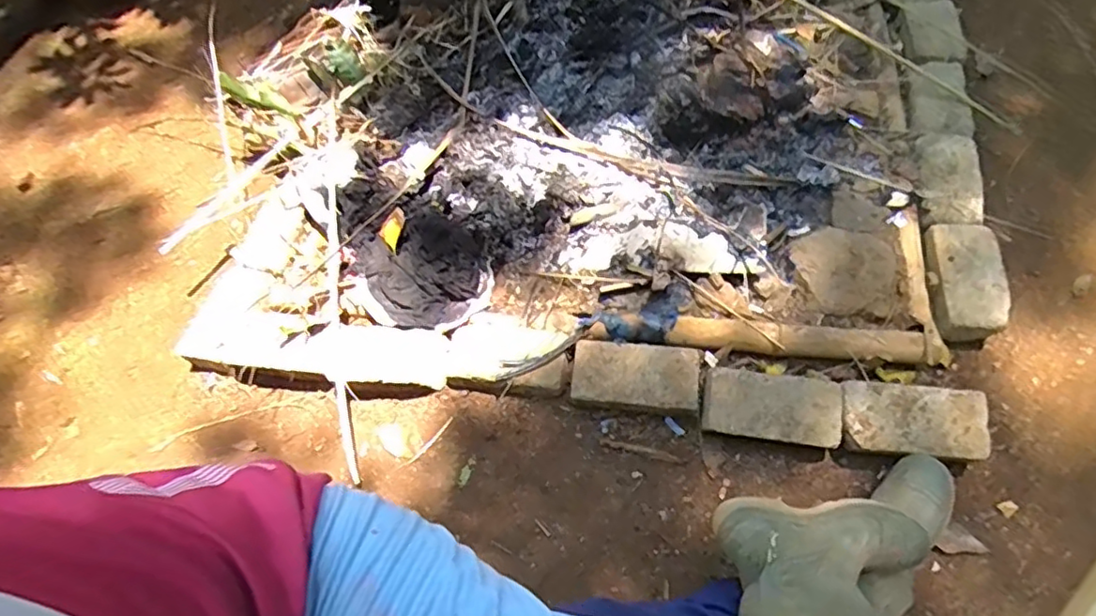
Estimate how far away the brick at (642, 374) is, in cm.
106.2
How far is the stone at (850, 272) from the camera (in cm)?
110.0
